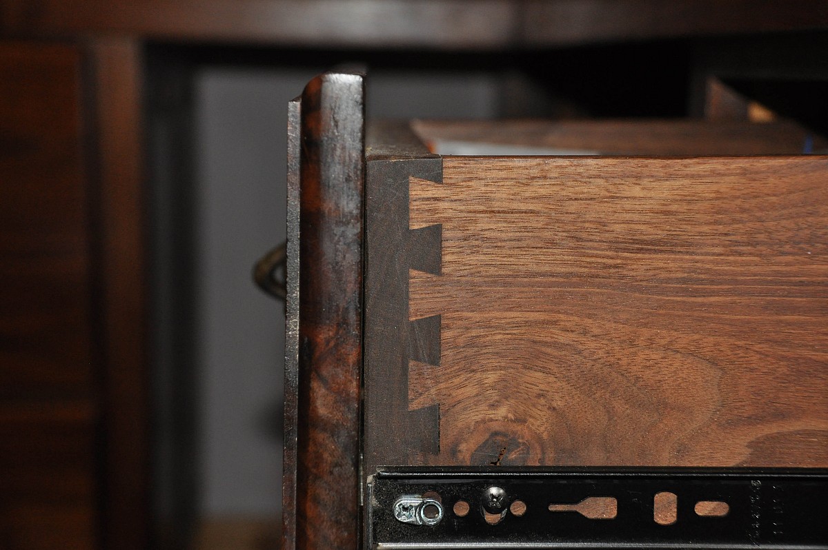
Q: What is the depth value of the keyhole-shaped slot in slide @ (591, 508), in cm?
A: 45.5 cm
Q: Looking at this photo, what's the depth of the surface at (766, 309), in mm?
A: 445 mm
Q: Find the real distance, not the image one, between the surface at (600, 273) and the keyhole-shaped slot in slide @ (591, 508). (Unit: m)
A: 0.087 m
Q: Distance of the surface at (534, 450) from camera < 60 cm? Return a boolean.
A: True
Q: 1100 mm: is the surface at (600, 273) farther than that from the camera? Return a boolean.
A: False
